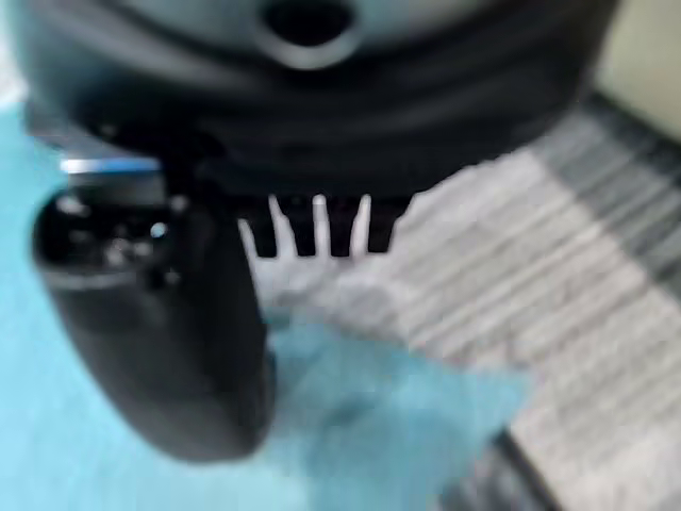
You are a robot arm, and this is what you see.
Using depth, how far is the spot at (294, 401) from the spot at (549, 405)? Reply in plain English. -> 14.2 centimeters or so.
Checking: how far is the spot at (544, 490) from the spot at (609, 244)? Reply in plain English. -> They're about 14.2 centimeters apart.
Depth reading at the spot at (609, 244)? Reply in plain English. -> I'd say 19.2 centimeters.
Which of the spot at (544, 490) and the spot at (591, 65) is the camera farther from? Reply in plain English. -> The spot at (544, 490).
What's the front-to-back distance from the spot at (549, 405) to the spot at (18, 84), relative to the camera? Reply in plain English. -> 14.4 centimeters more distance.
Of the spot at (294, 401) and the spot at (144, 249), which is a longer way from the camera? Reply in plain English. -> The spot at (294, 401) sits farther back.
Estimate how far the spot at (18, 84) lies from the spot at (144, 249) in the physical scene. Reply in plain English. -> ~42.9 centimeters
